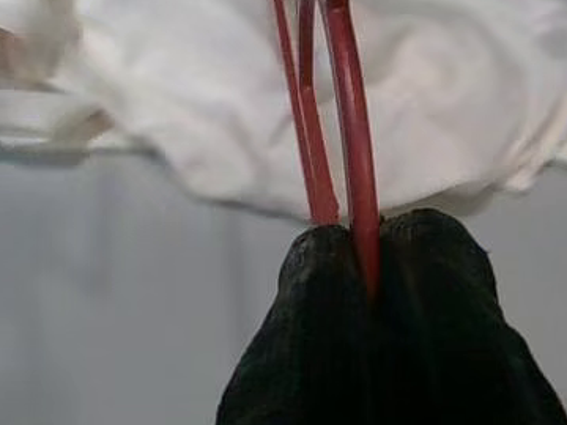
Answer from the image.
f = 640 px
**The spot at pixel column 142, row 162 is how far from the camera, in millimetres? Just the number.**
257

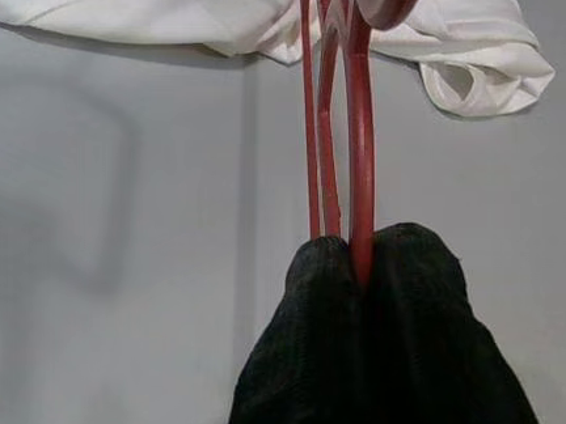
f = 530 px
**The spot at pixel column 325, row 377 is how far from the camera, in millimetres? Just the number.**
62

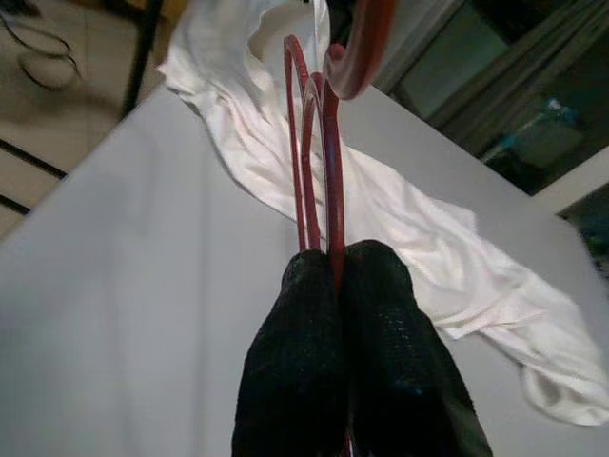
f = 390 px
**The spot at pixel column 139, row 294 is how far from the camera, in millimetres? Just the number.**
236

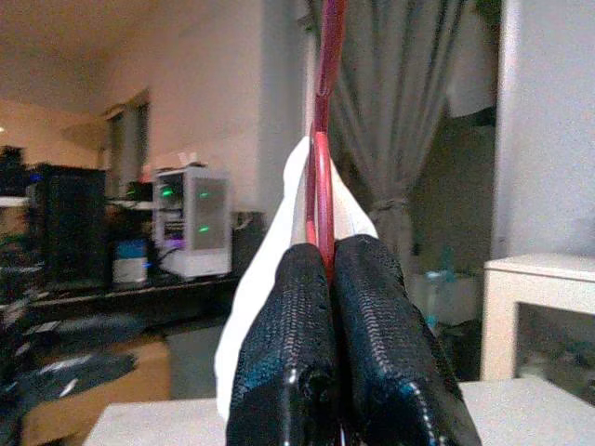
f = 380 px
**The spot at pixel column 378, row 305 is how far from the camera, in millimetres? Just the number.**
65

